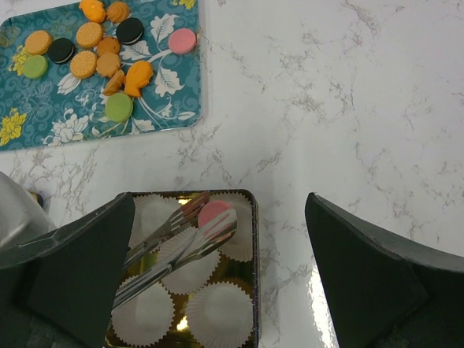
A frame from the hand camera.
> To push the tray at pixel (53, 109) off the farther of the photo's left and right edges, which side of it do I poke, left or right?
Left
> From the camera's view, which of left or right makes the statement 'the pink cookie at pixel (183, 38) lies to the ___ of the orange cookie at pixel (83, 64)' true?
Right
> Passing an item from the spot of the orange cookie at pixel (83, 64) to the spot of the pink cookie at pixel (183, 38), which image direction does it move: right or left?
Right
